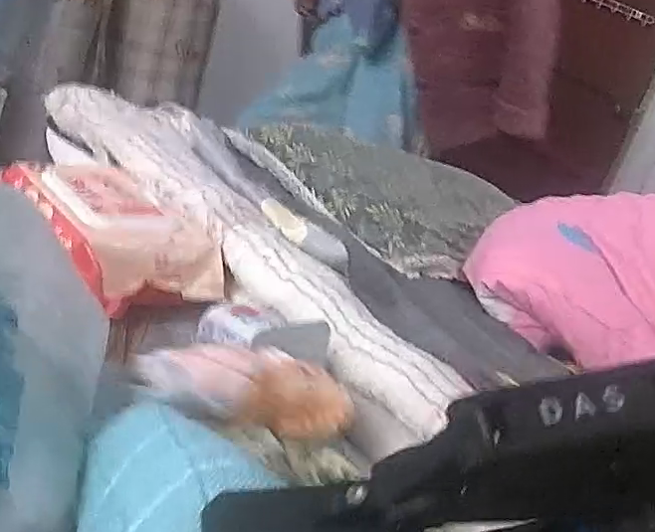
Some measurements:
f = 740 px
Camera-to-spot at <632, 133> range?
~259.1 cm.
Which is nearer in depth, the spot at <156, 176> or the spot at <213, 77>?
The spot at <156, 176>.
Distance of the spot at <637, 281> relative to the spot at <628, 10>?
~228.0 cm.
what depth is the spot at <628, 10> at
~257.7 cm.
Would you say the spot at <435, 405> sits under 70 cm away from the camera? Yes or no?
Yes.
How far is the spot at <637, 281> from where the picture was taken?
~71.8 cm.
